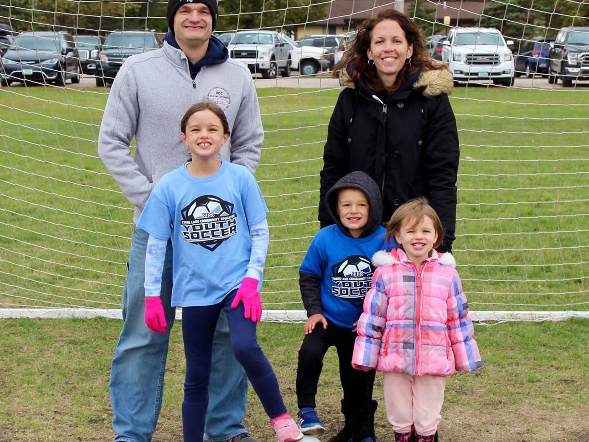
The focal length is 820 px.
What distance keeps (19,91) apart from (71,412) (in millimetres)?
3769

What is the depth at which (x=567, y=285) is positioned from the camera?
232 inches

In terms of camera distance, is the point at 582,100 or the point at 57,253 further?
the point at 582,100

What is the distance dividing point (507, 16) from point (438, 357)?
3.50 metres

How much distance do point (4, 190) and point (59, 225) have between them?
2.08 meters

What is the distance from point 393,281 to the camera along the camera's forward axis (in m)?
3.12

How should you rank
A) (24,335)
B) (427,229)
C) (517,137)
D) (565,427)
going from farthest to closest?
1. (517,137)
2. (24,335)
3. (565,427)
4. (427,229)

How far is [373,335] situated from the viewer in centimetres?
315

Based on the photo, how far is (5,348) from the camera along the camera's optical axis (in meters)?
4.72

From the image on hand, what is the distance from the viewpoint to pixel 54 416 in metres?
3.83

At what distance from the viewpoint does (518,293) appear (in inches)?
225

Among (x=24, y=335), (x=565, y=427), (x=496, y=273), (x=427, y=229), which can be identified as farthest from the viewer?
(x=496, y=273)

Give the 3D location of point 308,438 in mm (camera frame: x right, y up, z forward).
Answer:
(56, -851, 3223)

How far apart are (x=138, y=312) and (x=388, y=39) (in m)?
1.49

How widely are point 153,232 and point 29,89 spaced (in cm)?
476

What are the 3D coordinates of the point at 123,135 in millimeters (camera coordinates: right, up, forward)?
(-701, 348, 3374)

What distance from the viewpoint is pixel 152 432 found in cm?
350

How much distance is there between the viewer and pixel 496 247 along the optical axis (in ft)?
22.1

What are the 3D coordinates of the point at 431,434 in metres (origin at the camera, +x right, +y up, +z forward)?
(0.52, -0.82, 3.16)

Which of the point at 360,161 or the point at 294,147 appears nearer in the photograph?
the point at 360,161

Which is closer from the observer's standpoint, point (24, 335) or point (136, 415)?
point (136, 415)

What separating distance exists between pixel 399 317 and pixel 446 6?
118 inches

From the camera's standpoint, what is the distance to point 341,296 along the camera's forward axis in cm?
331
